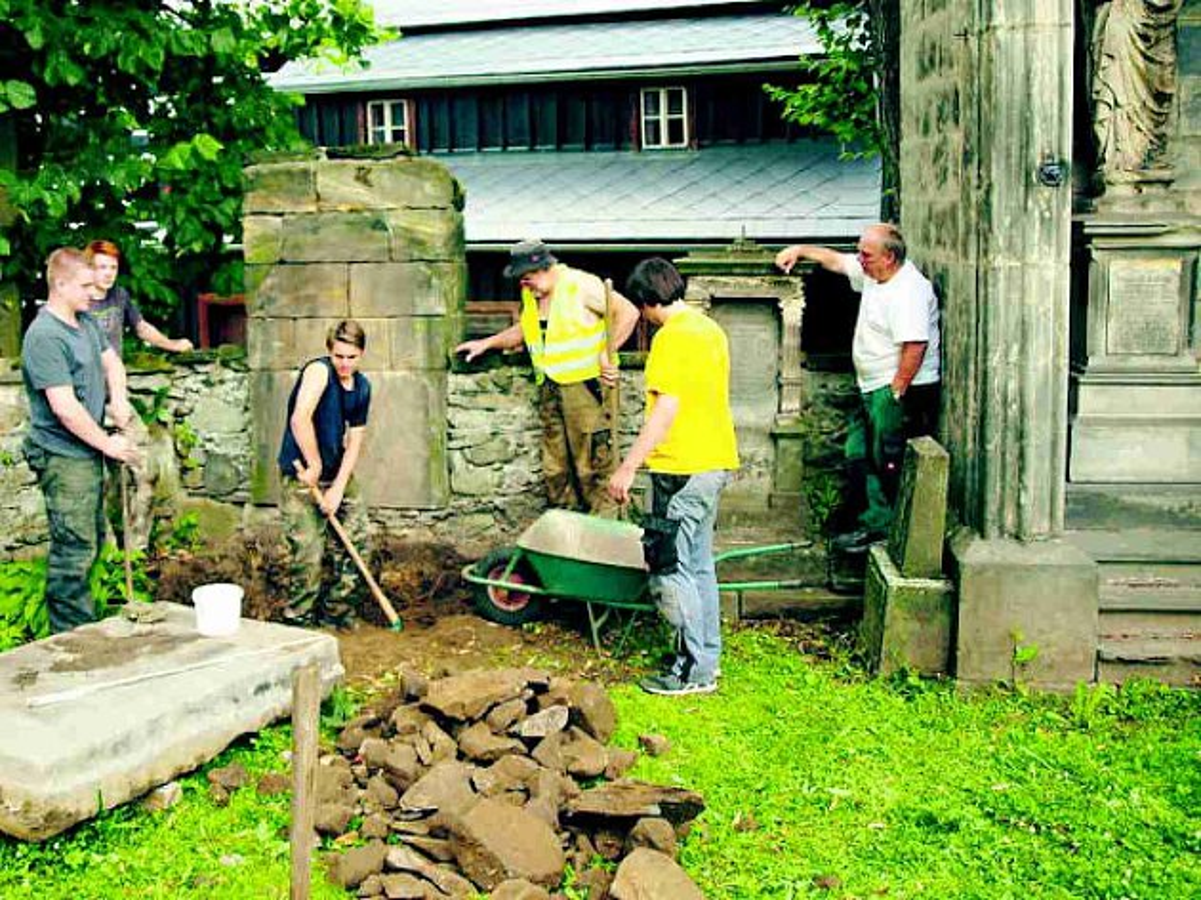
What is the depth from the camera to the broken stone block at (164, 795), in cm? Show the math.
Opposite edges: (141, 806), (183, 789)
True span parallel to the image plane ≈ 17.7 cm
Span in the image = √((183 − 141)² + (806 − 789)²) = 45 px
Focal length ≈ 1330 px
Depth = focal length × true span ÷ span in the image = 1330 × 17.7 ÷ 45 = 523.1 cm
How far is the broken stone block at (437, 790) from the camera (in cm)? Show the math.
Opposite edges: (398, 802), (473, 786)
True span parallel to the image plane ≈ 28.1 cm
Span in the image = √((473 − 398)² + (802 − 786)²) = 77 px
Depth = focal length × true span ÷ span in the image = 1330 × 28.1 ÷ 77 = 485.4 cm
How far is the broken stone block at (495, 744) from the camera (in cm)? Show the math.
Opposite edges: (460, 752), (516, 739)
True span parallel to the image plane ≈ 22.8 cm
Span in the image = √((516 − 460)² + (752 − 739)²) = 57 px
Depth = focal length × true span ÷ span in the image = 1330 × 22.8 ÷ 57 = 532.0 cm
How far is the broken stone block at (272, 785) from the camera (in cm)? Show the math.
Opposite edges: (256, 784), (291, 784)
True span parallel to the image plane ≈ 14.0 cm
Span in the image = 291 − 256 = 35 px
Depth = focal length × true span ÷ span in the image = 1330 × 14.0 ÷ 35 = 532.0 cm
